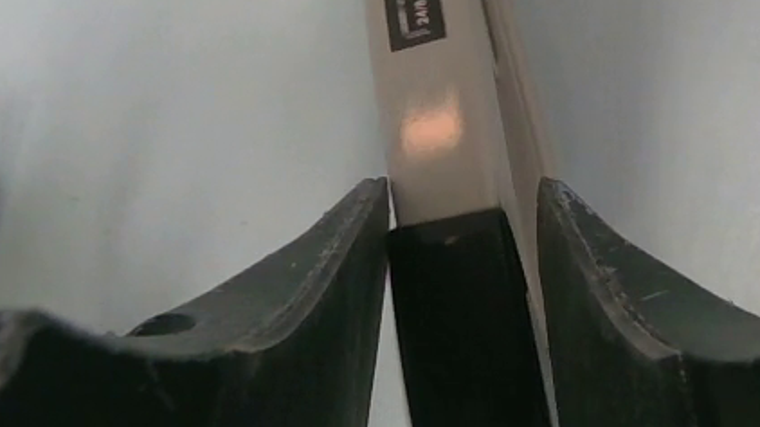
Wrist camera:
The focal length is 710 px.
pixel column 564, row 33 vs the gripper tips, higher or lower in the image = higher
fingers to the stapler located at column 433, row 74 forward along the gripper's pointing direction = 0.022 metres
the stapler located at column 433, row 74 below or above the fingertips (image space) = above
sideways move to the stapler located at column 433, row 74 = left: 0.006 metres
